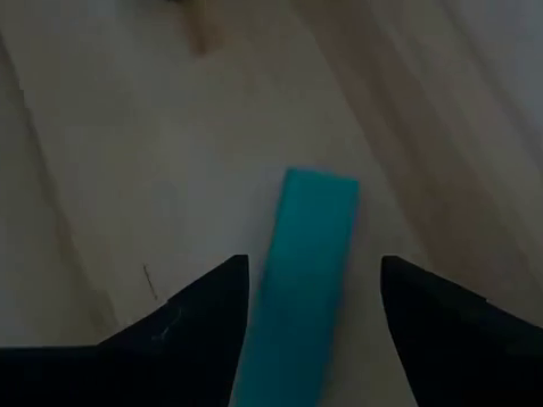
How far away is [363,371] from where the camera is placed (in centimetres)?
11.7

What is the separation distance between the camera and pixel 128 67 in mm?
146

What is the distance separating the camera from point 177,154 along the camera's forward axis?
13.7cm

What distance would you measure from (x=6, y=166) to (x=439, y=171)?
0.16m

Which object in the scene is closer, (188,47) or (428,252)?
(428,252)

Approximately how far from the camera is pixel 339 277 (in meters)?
0.11

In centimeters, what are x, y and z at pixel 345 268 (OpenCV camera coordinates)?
(2.5, 2.2, 12.3)

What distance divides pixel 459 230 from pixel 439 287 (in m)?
0.05

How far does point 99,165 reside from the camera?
0.461ft

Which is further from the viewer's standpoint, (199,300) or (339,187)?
(339,187)

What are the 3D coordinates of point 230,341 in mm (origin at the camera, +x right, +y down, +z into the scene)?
(-9, 30, 79)

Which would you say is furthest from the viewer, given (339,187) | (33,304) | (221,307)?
(33,304)

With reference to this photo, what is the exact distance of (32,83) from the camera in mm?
151

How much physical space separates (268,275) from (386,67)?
8.5cm

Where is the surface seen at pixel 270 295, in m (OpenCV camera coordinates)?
(0.000, 0.028, 0.113)

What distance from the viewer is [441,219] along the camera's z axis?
0.398ft

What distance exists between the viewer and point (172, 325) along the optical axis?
63 millimetres

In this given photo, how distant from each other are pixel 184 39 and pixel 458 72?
4.05 inches

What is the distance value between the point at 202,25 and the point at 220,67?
0.066 feet

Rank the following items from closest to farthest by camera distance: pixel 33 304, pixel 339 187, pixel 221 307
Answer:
pixel 221 307 → pixel 339 187 → pixel 33 304

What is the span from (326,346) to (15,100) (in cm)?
15.2

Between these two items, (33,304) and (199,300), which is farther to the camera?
(33,304)

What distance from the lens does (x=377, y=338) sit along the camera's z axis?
0.387ft
